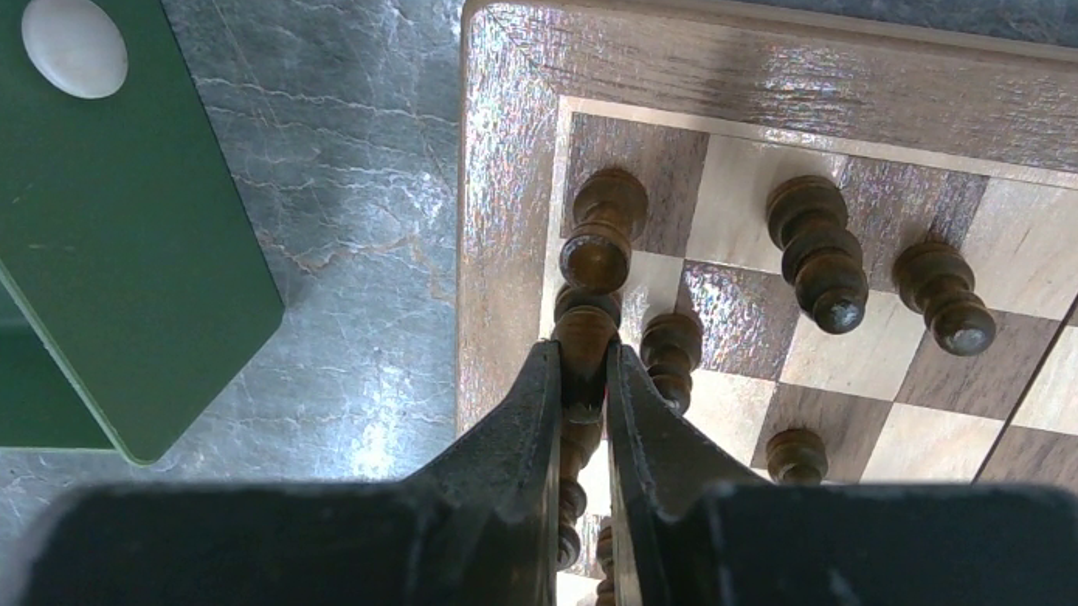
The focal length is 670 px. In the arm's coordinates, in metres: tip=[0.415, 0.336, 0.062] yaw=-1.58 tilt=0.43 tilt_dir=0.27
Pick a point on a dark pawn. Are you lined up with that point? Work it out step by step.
Dark pawn: pixel (813, 239)
Going straight down, the gripper lands at: (596, 310)
Offset right in the picture ≈ 0.044 m
Offset up in the picture ≈ 0.033 m
Picture right, in the arm's axes = (cos(yaw), sin(yaw)) = (cos(-1.58), sin(-1.58)) = (-0.009, -1.000)
Picture up, in the arm's axes = (-sin(yaw), cos(yaw)) = (1.000, -0.009)
Move = offset right × picture right + offset up × picture up = 0.044 × (-0.009, -1.000) + 0.033 × (1.000, -0.009) = (0.033, -0.044) m
Target = tip + move = (0.415, 0.336) + (0.033, -0.044) = (0.448, 0.292) m
Length of the move = √(0.033² + (-0.044)²) = 0.055 m
Lined up (within 0.02 m)? 0.055 ≥ 0.02, so no
